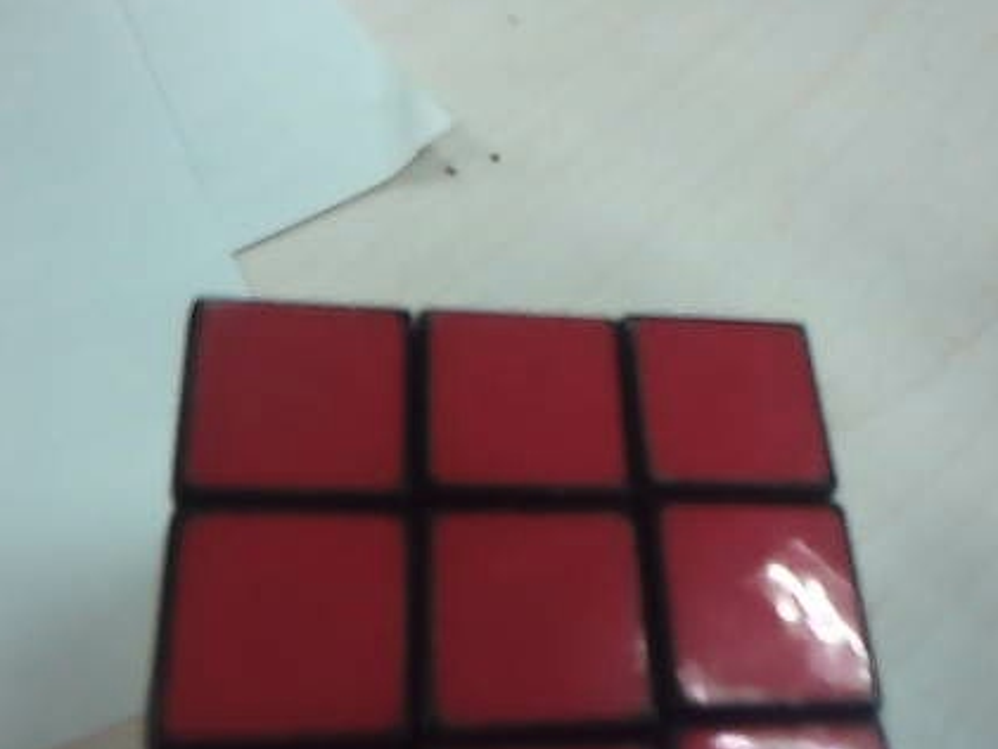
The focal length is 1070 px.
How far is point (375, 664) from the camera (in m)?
0.081
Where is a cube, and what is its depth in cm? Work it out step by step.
Pixel: (520, 648)
Edge pixels: (432, 619), (643, 619)
Apparent span = 643 - 432 = 211 px
Actual span ~ 1.7 cm
Distance from the camera = focal length * actual span / apparent span = 1070 * 1.7 / 211 = 8.6 cm
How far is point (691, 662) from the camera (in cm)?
8.6
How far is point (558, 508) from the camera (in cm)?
9.0
